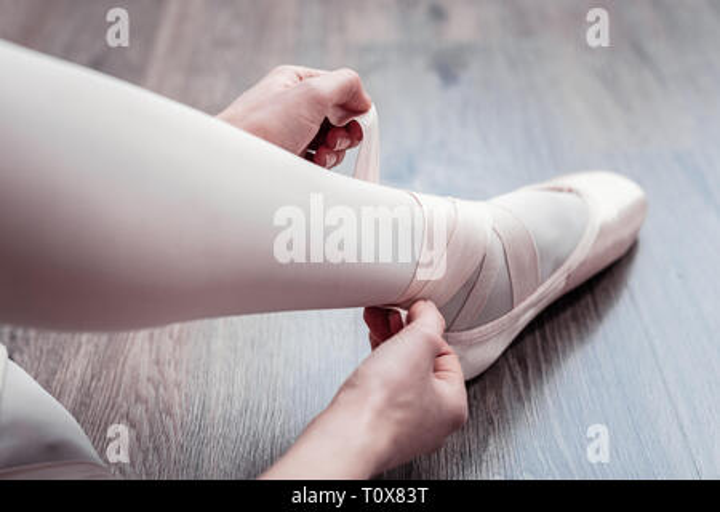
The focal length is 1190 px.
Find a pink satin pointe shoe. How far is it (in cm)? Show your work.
Position in the image: (512, 253)
Endpoints: (400, 298), (640, 224)
Size in the image = sqrt((640 - 400)**2 + (298 - 224)**2) = 251 px
Physical size ~ 21.0 cm
Distance = focal length * physical size / size in the image = 1190 * 21.0 / 251 = 99.6 cm
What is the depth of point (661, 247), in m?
1.12
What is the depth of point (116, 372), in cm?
101.4
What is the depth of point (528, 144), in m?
1.24
